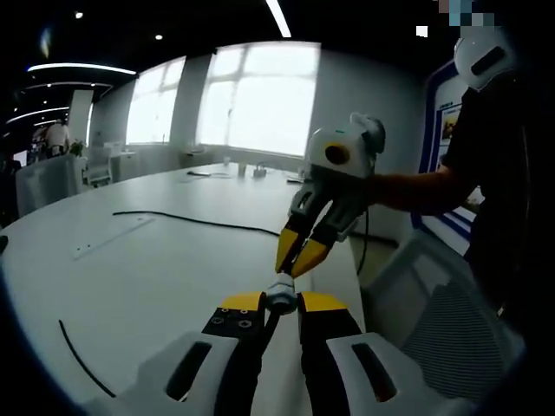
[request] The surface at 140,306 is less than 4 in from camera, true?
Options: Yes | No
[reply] No
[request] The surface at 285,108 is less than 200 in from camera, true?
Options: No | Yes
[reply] Yes
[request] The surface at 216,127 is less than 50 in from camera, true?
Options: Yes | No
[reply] No
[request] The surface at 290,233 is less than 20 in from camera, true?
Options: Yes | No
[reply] Yes
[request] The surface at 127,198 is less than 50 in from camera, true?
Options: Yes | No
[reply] Yes
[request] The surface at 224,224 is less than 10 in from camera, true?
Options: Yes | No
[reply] No
